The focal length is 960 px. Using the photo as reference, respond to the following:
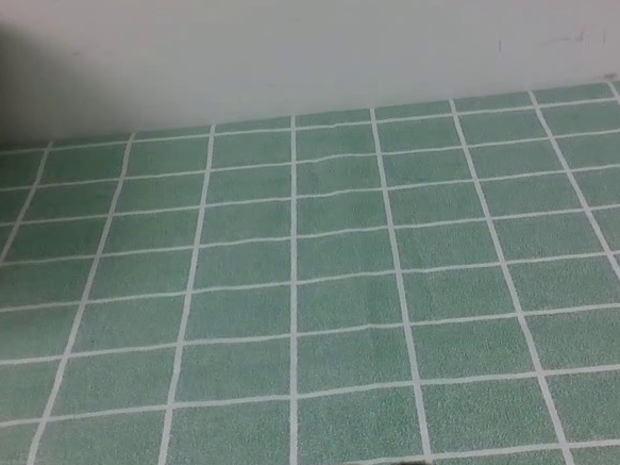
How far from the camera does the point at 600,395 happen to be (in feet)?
1.168

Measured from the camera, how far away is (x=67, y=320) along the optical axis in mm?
435

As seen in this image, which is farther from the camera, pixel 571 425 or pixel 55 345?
pixel 55 345

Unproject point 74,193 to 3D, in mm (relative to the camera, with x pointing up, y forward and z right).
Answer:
(21, 539, -129)

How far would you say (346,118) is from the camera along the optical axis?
0.587 metres

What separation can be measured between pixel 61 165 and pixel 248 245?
154 millimetres

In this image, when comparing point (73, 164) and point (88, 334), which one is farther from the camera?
point (73, 164)

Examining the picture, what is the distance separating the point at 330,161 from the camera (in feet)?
1.779

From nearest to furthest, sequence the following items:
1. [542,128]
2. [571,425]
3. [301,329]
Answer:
[571,425] → [301,329] → [542,128]

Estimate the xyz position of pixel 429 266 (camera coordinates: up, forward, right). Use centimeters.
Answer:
(-1.6, 44.3, 5.5)

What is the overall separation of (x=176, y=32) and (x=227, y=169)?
0.088 m

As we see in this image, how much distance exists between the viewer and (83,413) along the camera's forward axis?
0.379 meters

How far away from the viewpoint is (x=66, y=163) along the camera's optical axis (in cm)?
57.1

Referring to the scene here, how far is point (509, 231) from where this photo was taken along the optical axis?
461mm

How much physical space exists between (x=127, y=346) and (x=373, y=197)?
15.8 centimetres

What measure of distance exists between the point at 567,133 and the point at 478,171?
65 mm

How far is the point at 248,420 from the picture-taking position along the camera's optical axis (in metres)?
0.365

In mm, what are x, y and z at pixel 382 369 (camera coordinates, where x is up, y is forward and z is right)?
(-55, 383, 29)

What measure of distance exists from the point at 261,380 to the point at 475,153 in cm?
21.2

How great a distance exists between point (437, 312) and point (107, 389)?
0.141 meters

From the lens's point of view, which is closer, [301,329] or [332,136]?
[301,329]

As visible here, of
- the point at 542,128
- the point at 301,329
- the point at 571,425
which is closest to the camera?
the point at 571,425

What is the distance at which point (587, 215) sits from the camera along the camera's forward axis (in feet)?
1.527
